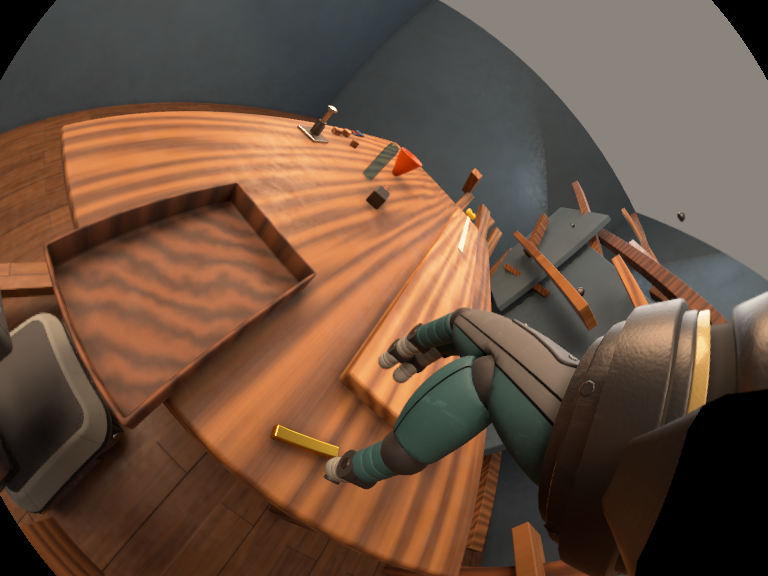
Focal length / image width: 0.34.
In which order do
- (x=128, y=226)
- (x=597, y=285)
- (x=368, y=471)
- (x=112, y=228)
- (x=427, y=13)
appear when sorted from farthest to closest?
1. (x=427, y=13)
2. (x=597, y=285)
3. (x=128, y=226)
4. (x=112, y=228)
5. (x=368, y=471)

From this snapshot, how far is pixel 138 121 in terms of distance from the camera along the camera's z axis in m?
0.271

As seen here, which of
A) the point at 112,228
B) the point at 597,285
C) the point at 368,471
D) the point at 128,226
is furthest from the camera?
the point at 597,285

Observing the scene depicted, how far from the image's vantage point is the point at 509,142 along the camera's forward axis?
262.7 centimetres

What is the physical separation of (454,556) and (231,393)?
40.2cm

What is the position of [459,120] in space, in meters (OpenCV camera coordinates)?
(0.939, -2.084, 2.722)

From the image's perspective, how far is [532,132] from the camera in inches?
96.85

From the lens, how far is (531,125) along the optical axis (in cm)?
242.5

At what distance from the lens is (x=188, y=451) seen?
566 mm

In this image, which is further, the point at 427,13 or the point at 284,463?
the point at 427,13

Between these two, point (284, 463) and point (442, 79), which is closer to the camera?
point (284, 463)

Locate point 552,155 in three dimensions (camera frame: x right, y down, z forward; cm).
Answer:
(207.3, -163.0, 248.5)

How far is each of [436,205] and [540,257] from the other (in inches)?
27.75

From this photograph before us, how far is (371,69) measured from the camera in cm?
272.8

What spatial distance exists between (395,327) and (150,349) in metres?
0.349

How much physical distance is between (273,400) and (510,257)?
248.0 cm

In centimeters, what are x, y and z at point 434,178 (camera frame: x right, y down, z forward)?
(65.4, -141.8, 316.4)

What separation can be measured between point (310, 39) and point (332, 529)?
3.291 meters

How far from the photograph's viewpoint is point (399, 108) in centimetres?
288.9

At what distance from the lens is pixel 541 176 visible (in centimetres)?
265.4

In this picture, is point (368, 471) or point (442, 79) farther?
point (442, 79)

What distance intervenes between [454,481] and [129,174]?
706mm

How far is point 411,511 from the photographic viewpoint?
0.264 meters
